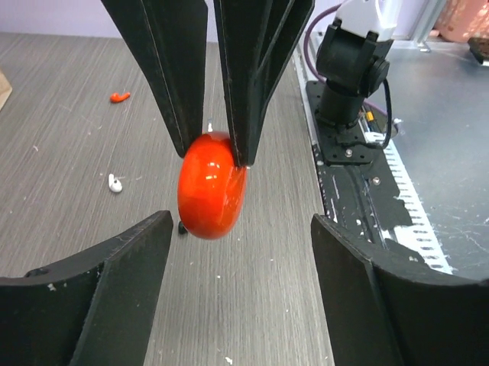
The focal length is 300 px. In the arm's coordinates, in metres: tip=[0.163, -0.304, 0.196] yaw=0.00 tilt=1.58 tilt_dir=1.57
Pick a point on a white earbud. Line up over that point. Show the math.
White earbud: pixel (114, 183)
Spot straight below the gripper: (240, 218)
Error right in the picture: about -0.158 m
Error up in the picture: about 0.157 m
Picture right, in the arm's axes = (cos(yaw), sin(yaw)) = (cos(0.00), sin(0.00)) = (1.000, 0.000)
Picture up, in the arm's axes = (-sin(yaw), cos(yaw)) = (0.000, 1.000)
Move = error right * picture right + error up * picture up = -0.158 * (1.000, 0.000) + 0.157 * (0.000, 1.000) = (-0.158, 0.157) m
New position = tip + move = (0.163, -0.304) + (-0.158, 0.157) = (0.005, -0.147) m
Distance to move = sqrt((-0.158)^2 + 0.157^2) = 0.223 m
Lined up before the move (within 0.02 m)? 0.223 >= 0.02, so no
